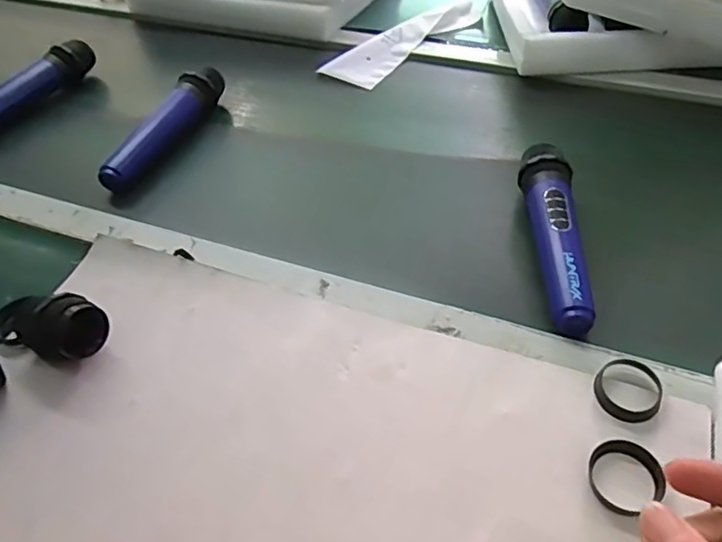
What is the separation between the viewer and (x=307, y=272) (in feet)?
1.63

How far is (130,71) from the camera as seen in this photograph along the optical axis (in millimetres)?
895

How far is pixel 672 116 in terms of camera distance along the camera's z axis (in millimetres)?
653

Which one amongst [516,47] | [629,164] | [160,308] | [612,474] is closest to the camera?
[612,474]

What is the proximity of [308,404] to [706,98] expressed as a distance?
592mm

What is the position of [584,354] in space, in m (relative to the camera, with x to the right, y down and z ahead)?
(0.164, 0.061, 0.419)

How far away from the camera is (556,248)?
1.527 feet

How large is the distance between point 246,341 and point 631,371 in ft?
0.91

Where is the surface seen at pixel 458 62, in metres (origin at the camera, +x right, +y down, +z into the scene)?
(0.135, -0.288, 0.783)

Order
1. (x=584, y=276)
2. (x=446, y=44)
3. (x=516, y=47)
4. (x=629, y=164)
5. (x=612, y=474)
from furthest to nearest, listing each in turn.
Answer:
(x=446, y=44) > (x=516, y=47) > (x=629, y=164) > (x=584, y=276) > (x=612, y=474)

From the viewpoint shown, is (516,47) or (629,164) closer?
(629,164)

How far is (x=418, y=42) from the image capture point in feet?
2.58

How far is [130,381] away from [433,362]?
0.733 ft

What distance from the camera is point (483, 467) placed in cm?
37.1

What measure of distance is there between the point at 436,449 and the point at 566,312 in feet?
0.46

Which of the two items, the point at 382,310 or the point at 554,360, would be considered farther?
the point at 382,310

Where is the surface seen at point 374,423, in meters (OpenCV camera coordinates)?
(0.010, 0.103, 0.402)

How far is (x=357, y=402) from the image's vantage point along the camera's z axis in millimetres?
413

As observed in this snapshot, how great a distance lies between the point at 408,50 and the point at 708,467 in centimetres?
68.4

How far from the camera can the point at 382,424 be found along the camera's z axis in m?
0.40

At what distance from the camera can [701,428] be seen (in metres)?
0.37

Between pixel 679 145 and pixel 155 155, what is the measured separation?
0.58 meters
